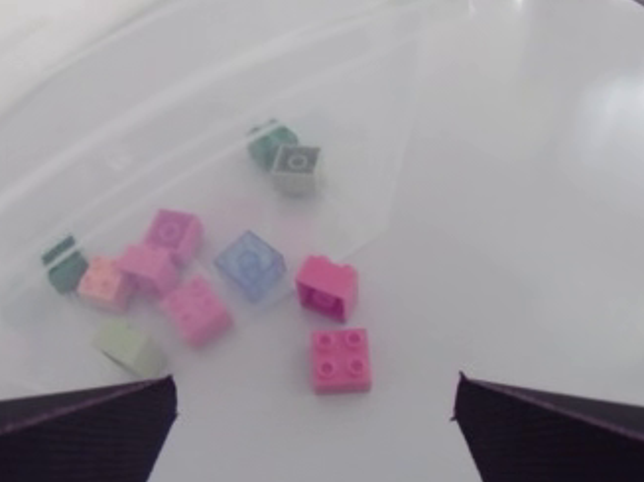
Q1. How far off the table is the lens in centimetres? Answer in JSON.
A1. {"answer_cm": 24.6}

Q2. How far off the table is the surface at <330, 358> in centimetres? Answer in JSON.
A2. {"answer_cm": 2.0}

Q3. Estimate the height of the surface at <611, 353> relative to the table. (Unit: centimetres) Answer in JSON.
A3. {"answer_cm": 0.0}

